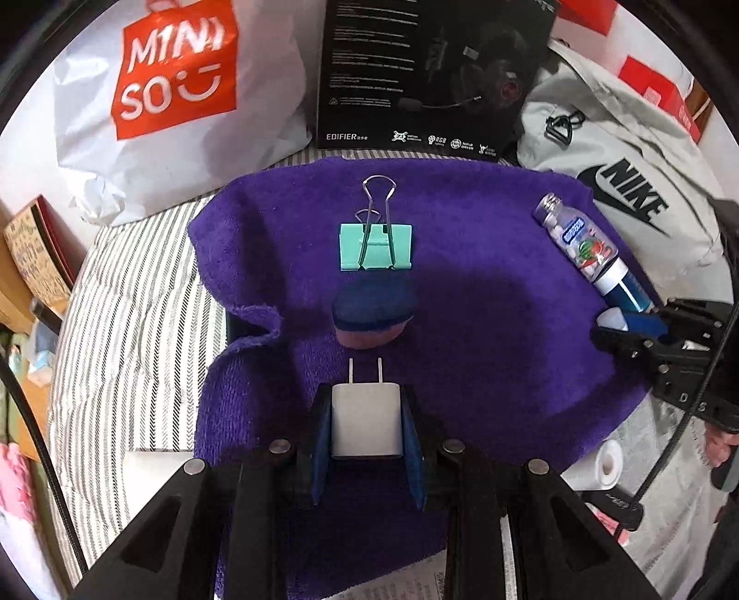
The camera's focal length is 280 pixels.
Need depth of the spot at pixel [263, 201] from the camera. (in cm)
Answer:
15.7
What is the distance between the camera and the spot at pixel [380, 246]? (in cm)
Answer:
15.8
Compute the depth difference, the spot at pixel [214, 142] minus the spot at pixel [294, 505]. (in cm)
Answer:
8.0
Measure the spot at pixel [333, 535] to the spot at pixel [214, 142], straight line. (in cm)
Answer:
23.5
Which is more close to camera, the spot at pixel [447, 318] or the spot at pixel [318, 441]?
Answer:
spot at pixel [318, 441]
distance the spot at pixel [380, 246] and the spot at pixel [447, 318]
(in cm)
Answer:
5.6
Say the depth of the spot at pixel [333, 535]. (in cm)
Answer:
9.5
